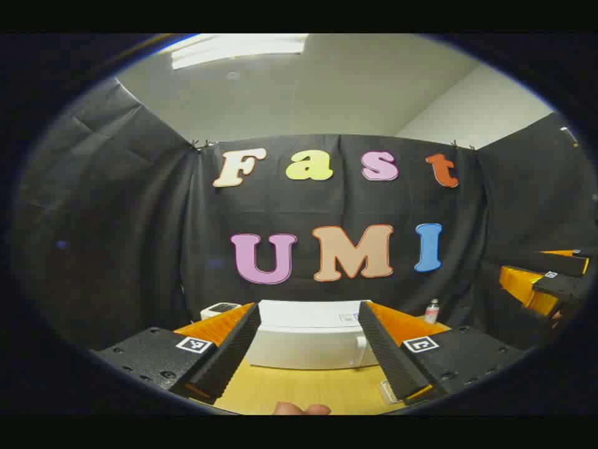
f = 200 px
Prompt: What's the 3D distance the point at <326, 193> to the microwave oven seen at <309, 340>?
Response: 564 mm

Prompt: Find the depth of the point at <441, 218>.
Response: 666 mm

Prompt: How much distance separates the camera from the microwave oven seen at <309, 340>?
Response: 365 mm

Prompt: how far apart the point at <303, 369> and the point at <296, 204>
Response: 612 mm

Prompt: Does the point at <221, 193> sit beyond the 590 mm mark from the camera? Yes or no?
Response: Yes

Prompt: I want to know how far the point at <270, 169> is from the camera.
Response: 751 mm

